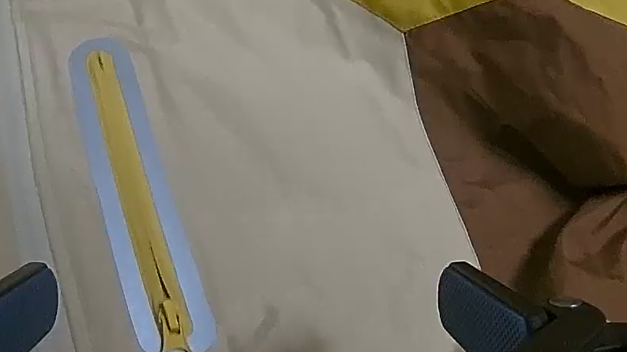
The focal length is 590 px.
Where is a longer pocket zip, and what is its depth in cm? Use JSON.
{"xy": [168, 309], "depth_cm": 21.9}
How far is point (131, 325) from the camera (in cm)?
21.3
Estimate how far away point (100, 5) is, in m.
0.313
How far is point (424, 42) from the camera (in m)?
0.301
